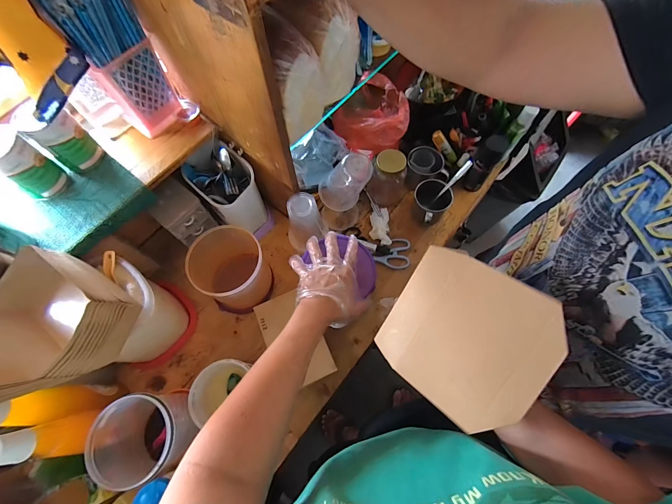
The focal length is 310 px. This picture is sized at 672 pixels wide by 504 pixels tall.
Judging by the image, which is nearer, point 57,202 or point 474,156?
point 57,202

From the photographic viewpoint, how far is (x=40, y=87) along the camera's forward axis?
1.435ft

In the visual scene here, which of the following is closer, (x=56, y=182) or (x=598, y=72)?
(x=598, y=72)

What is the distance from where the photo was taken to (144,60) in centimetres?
52.1

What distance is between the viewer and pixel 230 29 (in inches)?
14.17

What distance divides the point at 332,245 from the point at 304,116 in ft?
0.735

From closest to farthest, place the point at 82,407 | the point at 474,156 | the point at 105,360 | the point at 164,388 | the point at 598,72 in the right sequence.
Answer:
the point at 598,72, the point at 105,360, the point at 82,407, the point at 164,388, the point at 474,156

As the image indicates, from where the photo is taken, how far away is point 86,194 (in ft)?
1.828

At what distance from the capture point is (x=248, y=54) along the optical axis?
37.2 cm

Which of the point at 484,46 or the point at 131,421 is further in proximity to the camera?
the point at 131,421

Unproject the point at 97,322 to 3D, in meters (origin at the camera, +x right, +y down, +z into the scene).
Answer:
(-0.310, 0.091, 0.395)

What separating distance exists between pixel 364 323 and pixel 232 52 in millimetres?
538

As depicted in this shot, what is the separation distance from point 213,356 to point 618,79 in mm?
765

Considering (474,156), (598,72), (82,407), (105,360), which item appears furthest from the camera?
(474,156)

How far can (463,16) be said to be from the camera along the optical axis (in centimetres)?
36.2

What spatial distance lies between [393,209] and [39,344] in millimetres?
704

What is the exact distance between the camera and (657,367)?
1.135ft

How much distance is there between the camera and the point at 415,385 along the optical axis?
0.403 meters

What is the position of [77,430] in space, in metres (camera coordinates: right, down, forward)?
(-0.400, 0.277, 0.468)

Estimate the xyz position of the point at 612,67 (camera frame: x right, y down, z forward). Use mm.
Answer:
(291, -194, 334)

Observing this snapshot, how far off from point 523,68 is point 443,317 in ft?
1.049

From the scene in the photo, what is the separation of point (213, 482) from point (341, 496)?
127 mm

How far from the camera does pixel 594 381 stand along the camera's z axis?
396mm
